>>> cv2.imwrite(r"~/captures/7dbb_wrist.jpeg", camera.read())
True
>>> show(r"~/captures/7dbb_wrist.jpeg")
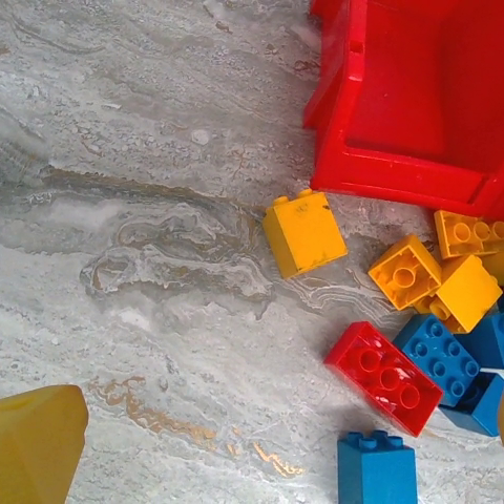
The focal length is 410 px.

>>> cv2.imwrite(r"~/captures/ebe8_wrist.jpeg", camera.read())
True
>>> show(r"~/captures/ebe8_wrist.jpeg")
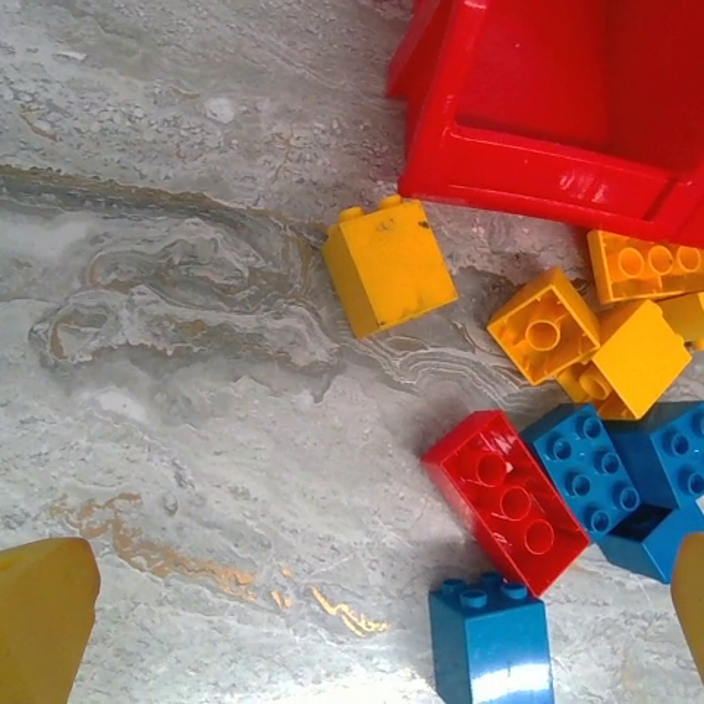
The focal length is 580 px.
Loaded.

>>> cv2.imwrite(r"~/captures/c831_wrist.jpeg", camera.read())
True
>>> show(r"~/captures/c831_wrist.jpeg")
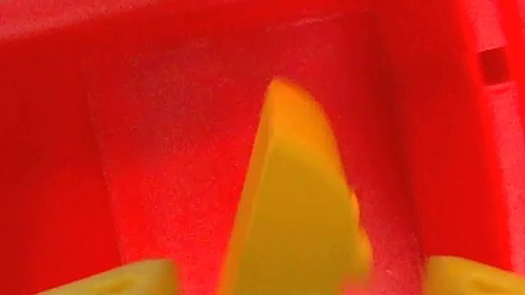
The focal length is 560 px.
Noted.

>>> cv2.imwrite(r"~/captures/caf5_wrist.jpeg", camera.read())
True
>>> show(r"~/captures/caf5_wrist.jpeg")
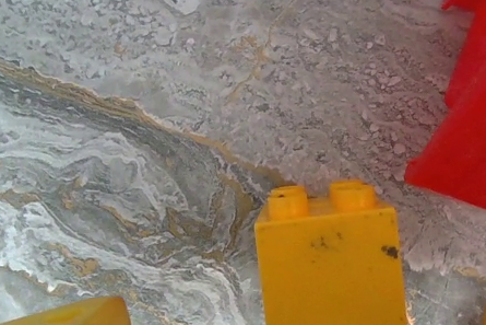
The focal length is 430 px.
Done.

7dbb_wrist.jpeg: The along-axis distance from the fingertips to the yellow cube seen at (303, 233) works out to 14 centimetres.
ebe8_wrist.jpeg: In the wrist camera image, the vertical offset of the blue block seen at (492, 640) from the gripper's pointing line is 10 centimetres down.
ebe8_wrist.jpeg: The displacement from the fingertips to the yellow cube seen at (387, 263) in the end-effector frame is 0 centimetres to the right, 1 centimetre up and 12 centimetres forward.
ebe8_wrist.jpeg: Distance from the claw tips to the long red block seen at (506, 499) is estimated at 14 centimetres.
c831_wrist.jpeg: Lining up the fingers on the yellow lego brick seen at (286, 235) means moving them 0 centimetres to the left and 1 centimetre up.
